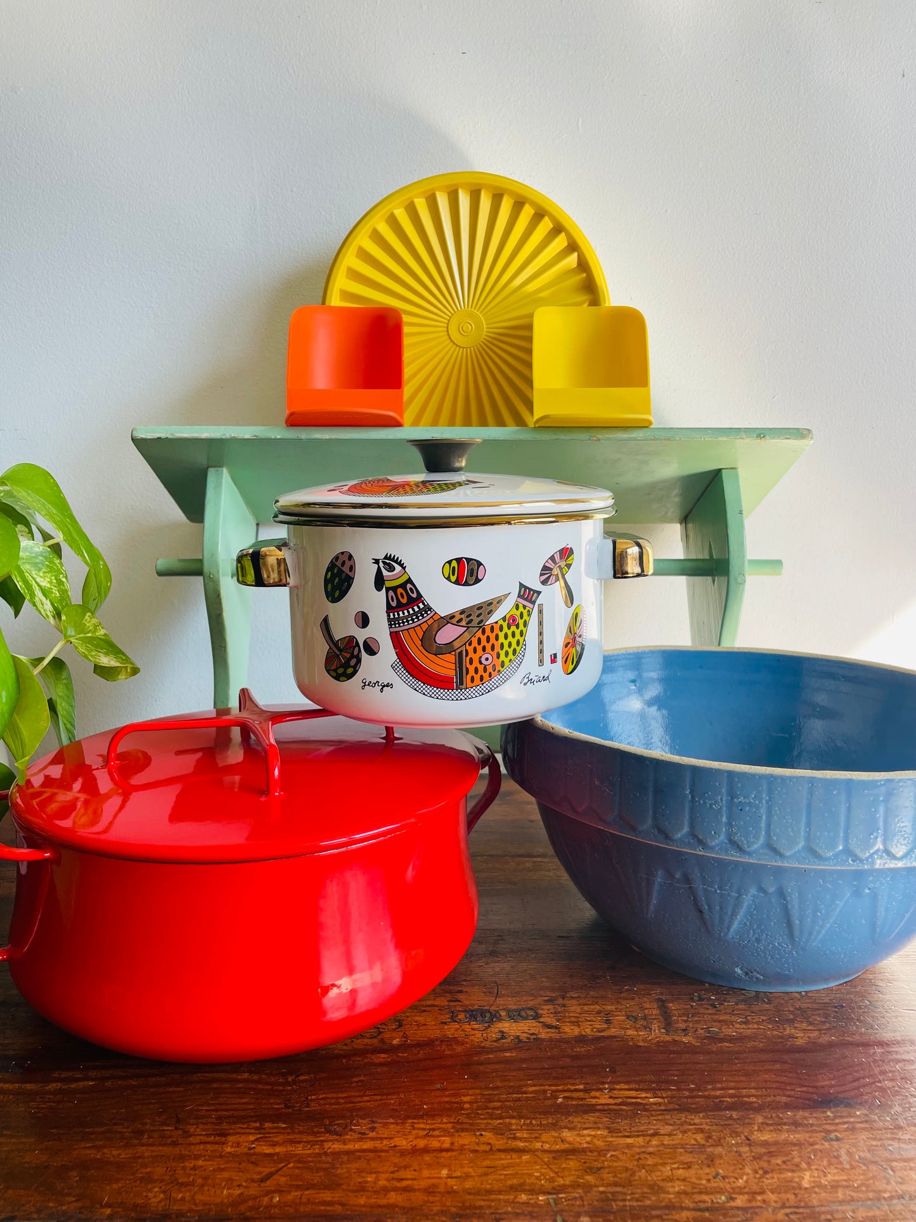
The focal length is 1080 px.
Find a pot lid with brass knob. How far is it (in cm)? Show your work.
Pixel: (444, 494)
Opposite edges: (277, 499), (610, 494)
Apparent size = √((610 − 277)² + (499 − 494)²) = 333 px
Real size ≈ 20.2 cm
Distance from the camera = focal length × real size / apparent size = 1080 × 20.2 / 333 = 65.5 cm
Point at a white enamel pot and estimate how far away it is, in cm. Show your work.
Pixel: (446, 593)
Opposite edges: (241, 582), (651, 567)
Apparent size = √((651 − 241)² + (582 − 567)²) = 410 px
Real size ≈ 25.0 cm
Distance from the camera = focal length × real size / apparent size = 1080 × 25.0 / 410 = 65.9 cm
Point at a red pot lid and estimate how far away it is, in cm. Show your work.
Pixel: (241, 787)
Opposite edges: (10, 802), (479, 769)
Apparent size = √((479 − 10)² + (802 − 769)²) = 470 px
Real size ≈ 27.6 cm
Distance from the camera = focal length × real size / apparent size = 1080 × 27.6 / 470 = 63.4 cm
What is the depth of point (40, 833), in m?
0.597
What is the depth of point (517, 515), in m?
0.648
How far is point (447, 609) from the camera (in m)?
0.649
